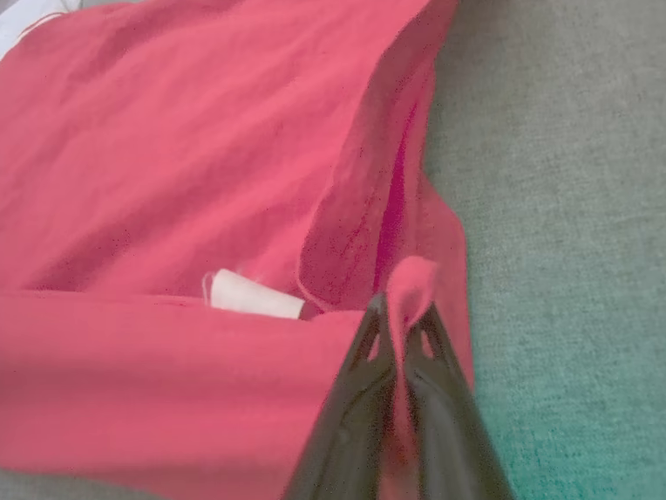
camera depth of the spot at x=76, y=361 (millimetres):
146
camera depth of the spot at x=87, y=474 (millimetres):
153
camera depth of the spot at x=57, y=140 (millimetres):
236
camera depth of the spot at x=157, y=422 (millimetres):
141
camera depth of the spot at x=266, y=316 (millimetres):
123
